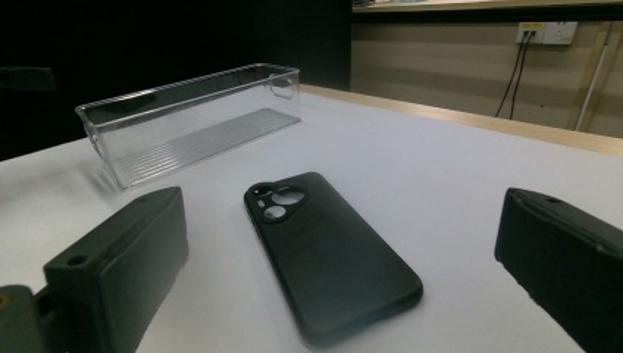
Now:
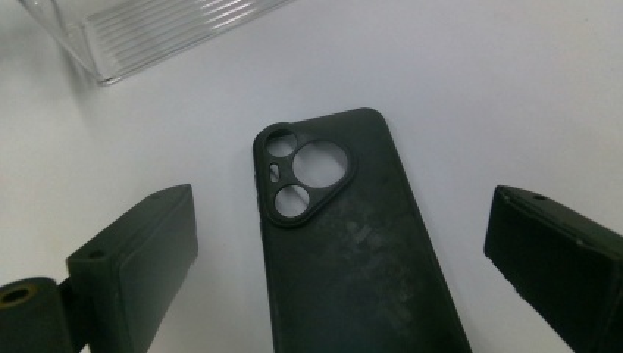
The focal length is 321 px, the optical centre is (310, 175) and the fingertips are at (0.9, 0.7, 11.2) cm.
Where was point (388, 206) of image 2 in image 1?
[334, 209]
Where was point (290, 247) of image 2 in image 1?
[278, 231]
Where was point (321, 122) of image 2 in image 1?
[285, 180]
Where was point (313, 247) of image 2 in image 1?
[293, 231]
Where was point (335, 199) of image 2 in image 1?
[300, 208]
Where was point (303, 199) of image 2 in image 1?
[281, 212]
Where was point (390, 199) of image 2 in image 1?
[334, 205]
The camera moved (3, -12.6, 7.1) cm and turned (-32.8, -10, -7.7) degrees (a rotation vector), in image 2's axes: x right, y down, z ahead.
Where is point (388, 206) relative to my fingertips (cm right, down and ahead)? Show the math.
Match in image 1: (334, 209)
Lens distortion: small
Corrected for the turn = (334, 209) rotated by (32.8, 10, 7.7) degrees = (408, 19)
Disparity in y = 19 - 206 = -187 px
Pixels from centre = 19 - 175 = -156 px
Depth = (focal length * move down - pixels from centre * move ahead) / disparity = (321 * (-12.6) - (-156) * 7.1) / (-187) = (-4044.6 - (-1107.6)) / (-187) = -2937 / (-187) = 15.7 cm
Right of the camera = (x - centre x) * depth / focal length = (388 - 310) * 15.7 / 321 = 3.8 cm
Down from the camera = (y - centre y) * depth / focal length = (206 - 175) * 15.7 / 321 = 1.5 cm
Offset = (right, down, depth) - fingertips = (3.8, 1.5, 15.7) - (0.9, 0.7, 11.2) = (2.9, 0.8, 4.5) cm
Between the fingers? no
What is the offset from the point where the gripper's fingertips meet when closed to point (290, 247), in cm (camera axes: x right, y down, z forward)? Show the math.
Match in image 1: (278, 231)
Lens distortion: small
Corrected for the turn = (278, 231) rotated by (32.8, 10, 7.7) degrees = (341, 38)
Disparity in y = 38 - 247 = -209 px
Pixels from centre = 38 - 175 = -137 px
Depth = (focal length * move down - pixels from centre * move ahead) / disparity = (321 * (-12.6) - (-137) * 7.1) / (-209) = (-4044.6 - (-972.7)) / (-209) = -3071.9 / (-209) = 14.7 cm
Right of the camera = (x - centre x) * depth / focal length = (290 - 310) * 14.7 / 321 = -0.9 cm
Down from the camera = (y - centre y) * depth / focal length = (247 - 175) * 14.7 / 321 = 3.3 cm
Offset = (right, down, depth) - fingertips = (-0.9, 3.3, 14.7) - (0.9, 0.7, 11.2) = (-1.8, 2.6, 3.5) cm
Between the fingers? no
